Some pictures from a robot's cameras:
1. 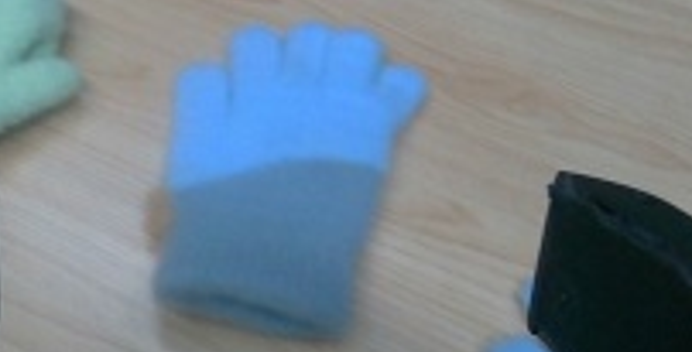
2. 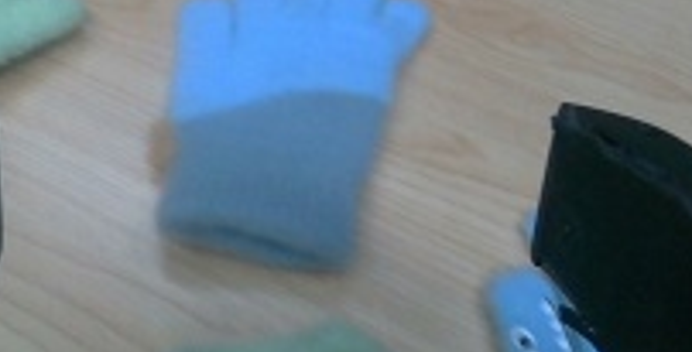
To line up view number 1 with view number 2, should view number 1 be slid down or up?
up

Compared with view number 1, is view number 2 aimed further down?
yes

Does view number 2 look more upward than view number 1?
no

